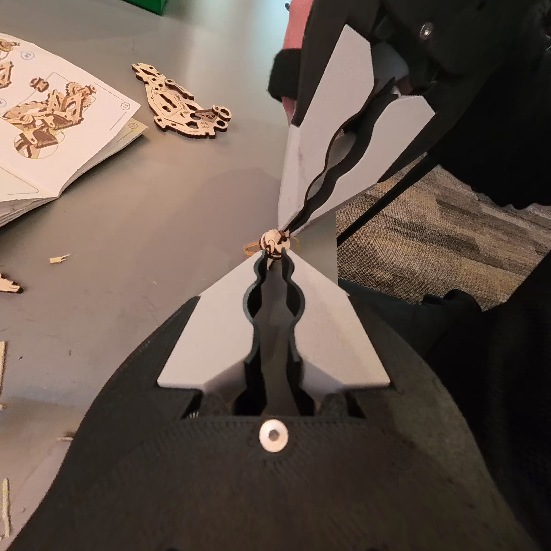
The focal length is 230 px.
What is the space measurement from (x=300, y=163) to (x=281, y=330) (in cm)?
10.9

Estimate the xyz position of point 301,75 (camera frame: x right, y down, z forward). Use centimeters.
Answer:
(1.2, -9.2, 10.6)

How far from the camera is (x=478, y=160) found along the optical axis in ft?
0.692

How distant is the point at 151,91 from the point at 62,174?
11.6cm

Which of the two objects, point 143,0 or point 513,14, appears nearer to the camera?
point 513,14

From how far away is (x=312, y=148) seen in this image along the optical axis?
12.2 centimetres

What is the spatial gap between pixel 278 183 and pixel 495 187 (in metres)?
0.210

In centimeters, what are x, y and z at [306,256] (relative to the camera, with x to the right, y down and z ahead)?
(2.7, -1.6, 19.9)

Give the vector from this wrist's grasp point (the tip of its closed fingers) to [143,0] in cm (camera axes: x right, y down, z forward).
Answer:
(-13.9, -27.3, 9.1)

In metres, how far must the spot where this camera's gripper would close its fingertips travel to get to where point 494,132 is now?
0.207

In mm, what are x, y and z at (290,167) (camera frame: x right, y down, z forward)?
(9, -61, 130)

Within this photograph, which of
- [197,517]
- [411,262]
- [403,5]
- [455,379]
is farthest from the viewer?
[411,262]

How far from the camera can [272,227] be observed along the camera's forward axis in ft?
0.653

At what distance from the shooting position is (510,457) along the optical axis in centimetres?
11.6

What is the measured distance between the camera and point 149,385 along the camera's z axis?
63 millimetres

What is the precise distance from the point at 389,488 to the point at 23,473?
153 mm

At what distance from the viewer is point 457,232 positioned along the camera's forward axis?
61.40 inches

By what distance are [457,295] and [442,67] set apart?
0.926ft

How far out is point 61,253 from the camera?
13.9 cm

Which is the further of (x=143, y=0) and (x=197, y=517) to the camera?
(x=143, y=0)

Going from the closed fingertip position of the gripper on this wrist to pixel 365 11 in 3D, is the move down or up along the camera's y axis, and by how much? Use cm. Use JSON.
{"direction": "up", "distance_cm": 9.3}

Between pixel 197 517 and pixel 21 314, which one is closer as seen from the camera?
pixel 197 517

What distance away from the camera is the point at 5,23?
0.186 m

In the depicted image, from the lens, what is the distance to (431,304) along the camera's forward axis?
0.293 metres

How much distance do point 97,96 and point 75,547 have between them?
234 millimetres

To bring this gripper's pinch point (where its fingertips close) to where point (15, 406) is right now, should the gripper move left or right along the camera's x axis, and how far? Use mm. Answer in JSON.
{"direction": "left", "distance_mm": 123}

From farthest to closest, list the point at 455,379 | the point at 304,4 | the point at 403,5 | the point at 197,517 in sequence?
1. the point at 455,379
2. the point at 304,4
3. the point at 403,5
4. the point at 197,517
